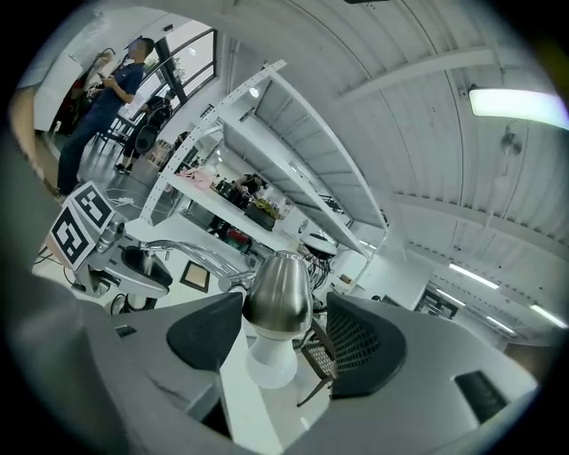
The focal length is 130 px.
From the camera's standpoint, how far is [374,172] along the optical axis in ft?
6.46

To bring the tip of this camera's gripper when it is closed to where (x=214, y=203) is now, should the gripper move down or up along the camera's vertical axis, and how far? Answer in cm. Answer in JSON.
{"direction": "up", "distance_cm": 17.4}

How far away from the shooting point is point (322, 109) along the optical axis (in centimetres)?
145.3

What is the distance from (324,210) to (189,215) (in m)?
2.49

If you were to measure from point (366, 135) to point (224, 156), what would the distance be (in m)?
5.76

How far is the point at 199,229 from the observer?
1097 millimetres

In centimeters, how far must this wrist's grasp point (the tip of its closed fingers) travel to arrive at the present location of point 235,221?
66.1

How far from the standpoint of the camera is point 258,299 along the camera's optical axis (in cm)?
8.5

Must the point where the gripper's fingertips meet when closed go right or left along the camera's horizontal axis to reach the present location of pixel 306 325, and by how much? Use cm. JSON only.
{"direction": "right", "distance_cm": 2.3}

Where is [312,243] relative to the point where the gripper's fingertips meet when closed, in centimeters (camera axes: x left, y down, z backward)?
(-23.4, 8.2, -96.7)

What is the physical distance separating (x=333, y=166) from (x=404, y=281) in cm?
452.4

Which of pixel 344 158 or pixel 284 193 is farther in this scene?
pixel 284 193

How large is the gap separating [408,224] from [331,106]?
112.95 inches

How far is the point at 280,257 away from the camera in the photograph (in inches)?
3.85

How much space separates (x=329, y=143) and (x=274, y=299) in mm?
1080

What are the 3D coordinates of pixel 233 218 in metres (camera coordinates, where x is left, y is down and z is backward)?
(0.277, -0.050, -0.698)

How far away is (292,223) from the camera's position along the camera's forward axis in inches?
185.42

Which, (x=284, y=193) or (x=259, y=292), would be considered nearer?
(x=259, y=292)

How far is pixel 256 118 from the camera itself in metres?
1.03

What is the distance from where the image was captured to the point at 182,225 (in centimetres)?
92.8

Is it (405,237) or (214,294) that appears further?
(405,237)

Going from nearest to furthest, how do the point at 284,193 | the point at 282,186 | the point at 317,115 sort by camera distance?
the point at 317,115
the point at 282,186
the point at 284,193

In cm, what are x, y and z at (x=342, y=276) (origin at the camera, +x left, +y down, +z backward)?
(-66.2, 56.3, -140.8)

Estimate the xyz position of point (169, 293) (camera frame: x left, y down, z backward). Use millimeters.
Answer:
(356, 205, -313)

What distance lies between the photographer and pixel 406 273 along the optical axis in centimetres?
326.9

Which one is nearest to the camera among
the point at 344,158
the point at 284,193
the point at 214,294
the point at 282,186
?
the point at 214,294

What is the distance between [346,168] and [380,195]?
1807 mm
